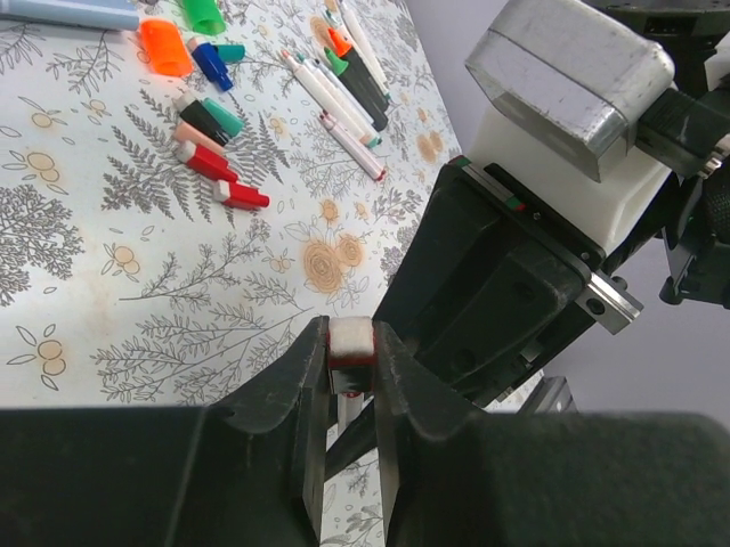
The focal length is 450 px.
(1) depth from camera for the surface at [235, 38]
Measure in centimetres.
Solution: Around 35.7 centimetres
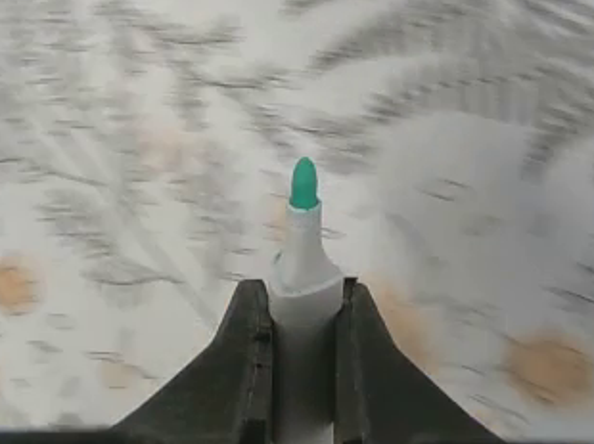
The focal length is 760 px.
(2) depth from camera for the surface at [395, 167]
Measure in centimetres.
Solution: Around 20.8 centimetres
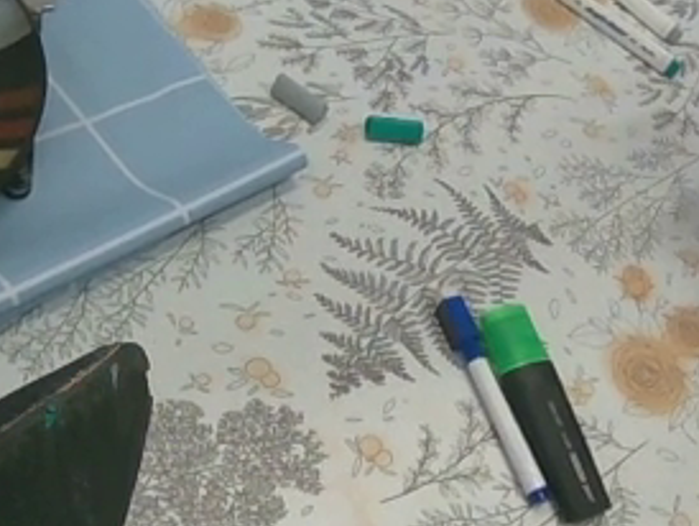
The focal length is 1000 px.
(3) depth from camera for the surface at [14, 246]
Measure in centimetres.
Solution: Around 44.2 centimetres
